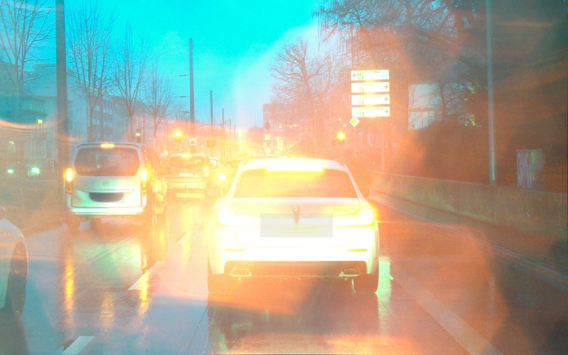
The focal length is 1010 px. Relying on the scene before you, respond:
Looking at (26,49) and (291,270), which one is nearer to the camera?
(291,270)

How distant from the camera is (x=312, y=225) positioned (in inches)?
396

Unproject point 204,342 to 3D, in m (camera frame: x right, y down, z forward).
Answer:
(-0.76, 1.63, 9.89)

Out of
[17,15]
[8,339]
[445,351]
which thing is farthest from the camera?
[17,15]

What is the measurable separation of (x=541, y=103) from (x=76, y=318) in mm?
10099

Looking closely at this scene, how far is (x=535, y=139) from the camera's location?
25.0 m

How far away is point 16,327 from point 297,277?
109 inches

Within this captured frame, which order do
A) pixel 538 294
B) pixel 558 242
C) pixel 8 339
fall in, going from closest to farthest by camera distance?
pixel 8 339 → pixel 558 242 → pixel 538 294

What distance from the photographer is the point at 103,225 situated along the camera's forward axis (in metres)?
20.4

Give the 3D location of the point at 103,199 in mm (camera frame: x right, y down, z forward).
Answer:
(-3578, 505, 20292)

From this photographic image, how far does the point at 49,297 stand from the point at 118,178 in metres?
2.69

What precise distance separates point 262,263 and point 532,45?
10.6 meters

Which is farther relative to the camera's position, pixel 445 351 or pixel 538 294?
pixel 538 294

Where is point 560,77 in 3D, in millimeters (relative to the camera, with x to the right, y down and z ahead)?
(4925, -1687, 17953)

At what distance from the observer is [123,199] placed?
20.3 metres

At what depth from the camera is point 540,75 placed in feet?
61.0

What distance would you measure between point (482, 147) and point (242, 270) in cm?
2060

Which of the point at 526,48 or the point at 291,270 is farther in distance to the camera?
the point at 526,48

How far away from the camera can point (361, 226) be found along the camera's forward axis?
10065 mm

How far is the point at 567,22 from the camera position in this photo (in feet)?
58.9

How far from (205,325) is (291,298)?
2.90 ft

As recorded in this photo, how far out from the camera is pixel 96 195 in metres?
20.3

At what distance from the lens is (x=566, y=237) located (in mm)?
15590
